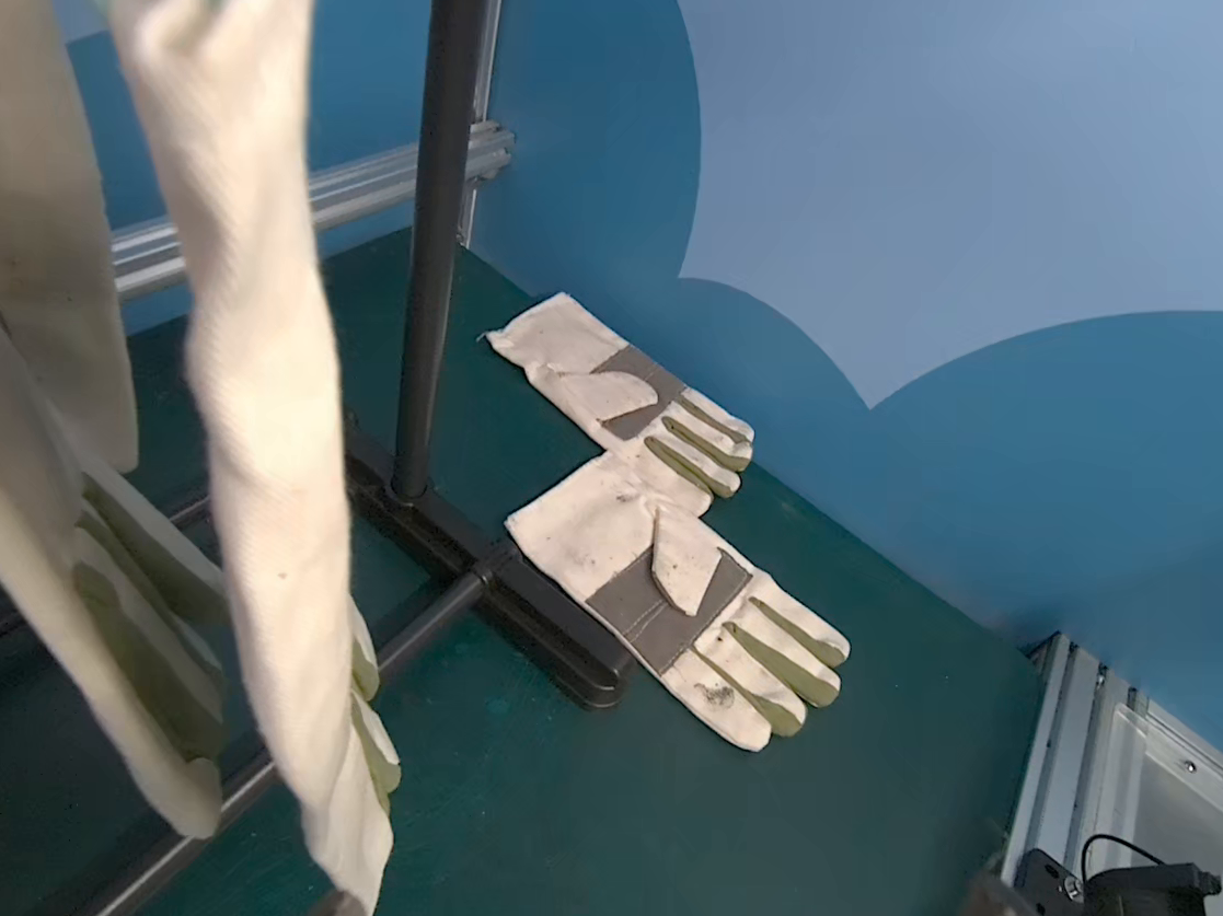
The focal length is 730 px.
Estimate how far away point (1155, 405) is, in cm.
53.9
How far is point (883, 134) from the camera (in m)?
0.53
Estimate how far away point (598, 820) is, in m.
0.44
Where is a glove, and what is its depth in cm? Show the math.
Pixel: (738, 649)
Edge pixels: (557, 485), (806, 709)
Span in the image = √((806 − 557)² + (709 − 485)²) = 335 px
Physical span ≈ 24.0 cm
Distance = focal length × physical span / span in the image = 730 × 24.0 / 335 = 52.3 cm
